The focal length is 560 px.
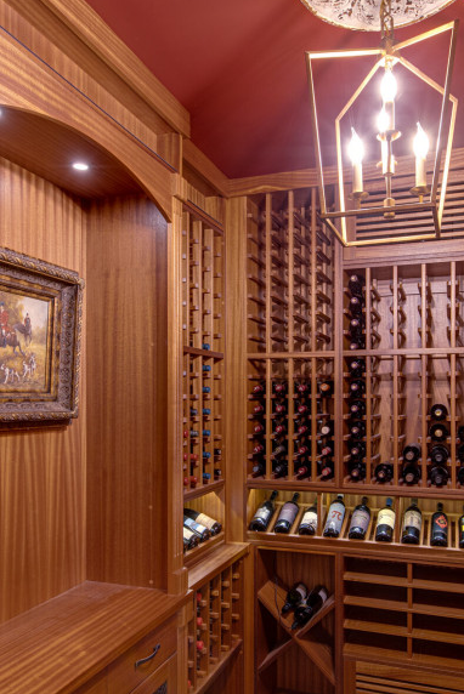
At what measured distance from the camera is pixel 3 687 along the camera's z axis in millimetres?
1402

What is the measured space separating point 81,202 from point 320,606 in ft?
7.23

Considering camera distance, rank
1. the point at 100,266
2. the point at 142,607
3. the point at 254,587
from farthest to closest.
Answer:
the point at 254,587 → the point at 100,266 → the point at 142,607

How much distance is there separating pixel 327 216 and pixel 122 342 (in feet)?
3.59

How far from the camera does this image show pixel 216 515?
286 cm

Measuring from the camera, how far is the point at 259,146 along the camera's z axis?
2.63 meters

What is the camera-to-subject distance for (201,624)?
235 cm

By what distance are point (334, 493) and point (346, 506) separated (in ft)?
0.54

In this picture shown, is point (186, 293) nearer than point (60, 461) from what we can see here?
No

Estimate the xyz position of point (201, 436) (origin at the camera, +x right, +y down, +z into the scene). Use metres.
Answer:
(-0.14, 0.42, 2.54)

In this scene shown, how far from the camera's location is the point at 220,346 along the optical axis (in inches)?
115

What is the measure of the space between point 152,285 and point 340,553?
5.18ft

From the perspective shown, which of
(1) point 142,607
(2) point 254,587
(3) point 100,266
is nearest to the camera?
(1) point 142,607

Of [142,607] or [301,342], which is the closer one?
[142,607]

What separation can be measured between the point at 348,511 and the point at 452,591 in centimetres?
65

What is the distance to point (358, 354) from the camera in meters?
2.73

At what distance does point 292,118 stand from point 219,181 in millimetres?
632

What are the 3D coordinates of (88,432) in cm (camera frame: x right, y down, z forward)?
(-58, 35, 226)

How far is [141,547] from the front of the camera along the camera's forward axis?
214cm

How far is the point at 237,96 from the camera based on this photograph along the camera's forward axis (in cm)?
221

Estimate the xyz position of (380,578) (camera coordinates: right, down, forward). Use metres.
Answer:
(0.72, 1.13, 2.57)

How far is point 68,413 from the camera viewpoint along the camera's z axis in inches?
82.6

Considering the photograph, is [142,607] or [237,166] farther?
[237,166]
